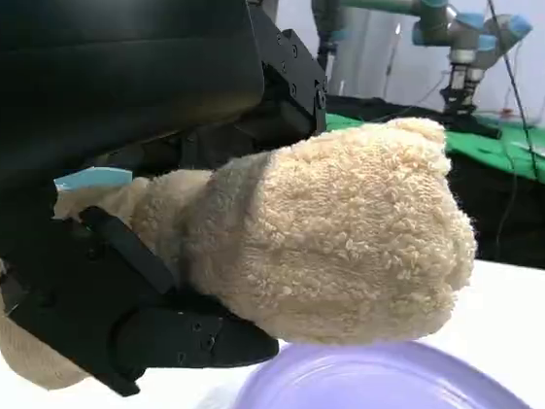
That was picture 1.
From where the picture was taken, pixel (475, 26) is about 107.4 centimeters away.
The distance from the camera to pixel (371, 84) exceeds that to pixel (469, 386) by 168.0 centimeters.
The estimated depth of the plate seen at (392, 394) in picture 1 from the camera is 26.9 centimeters.
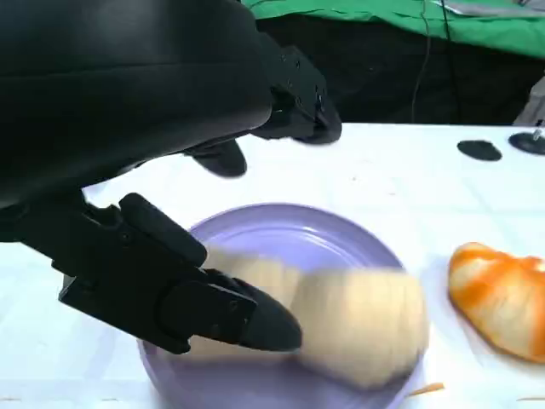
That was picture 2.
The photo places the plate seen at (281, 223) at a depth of 32.1 centimeters.
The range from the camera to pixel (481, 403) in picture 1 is 25.4 centimeters.
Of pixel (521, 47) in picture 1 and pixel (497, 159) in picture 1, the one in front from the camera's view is pixel (497, 159) in picture 1.
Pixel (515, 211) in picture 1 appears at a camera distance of 79.7 centimeters.
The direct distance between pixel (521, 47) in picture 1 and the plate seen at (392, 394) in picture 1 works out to 194.4 centimeters.
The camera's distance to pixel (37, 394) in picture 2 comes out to 20.8 centimeters.
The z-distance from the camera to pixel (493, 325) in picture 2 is 23.4 centimeters.
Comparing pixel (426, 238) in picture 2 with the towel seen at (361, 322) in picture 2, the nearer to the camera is the towel seen at (361, 322) in picture 2.
